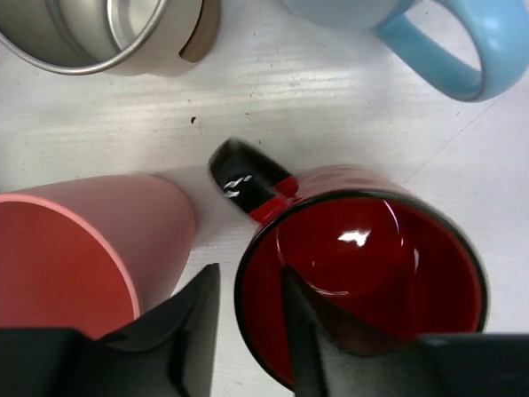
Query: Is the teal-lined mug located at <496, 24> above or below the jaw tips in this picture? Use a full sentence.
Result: In the picture, the teal-lined mug located at <496, 24> is above the jaw tips.
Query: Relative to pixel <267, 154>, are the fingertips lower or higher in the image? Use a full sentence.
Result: In the image, the fingertips appear lower than pixel <267, 154>.
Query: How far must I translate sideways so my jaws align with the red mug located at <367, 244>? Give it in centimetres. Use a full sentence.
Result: The sideways correction needed to align the end effector with the red mug located at <367, 244> is 7 cm to the right.
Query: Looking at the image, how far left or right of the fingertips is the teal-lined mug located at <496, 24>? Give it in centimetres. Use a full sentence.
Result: The TCP must translate sideways to align with the teal-lined mug located at <496, 24>, by 6 cm to the right.
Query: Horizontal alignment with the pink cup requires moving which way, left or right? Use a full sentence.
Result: Measured against the claw, the pink cup lies left.
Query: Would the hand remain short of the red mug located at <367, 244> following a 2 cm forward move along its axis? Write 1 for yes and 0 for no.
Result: 1
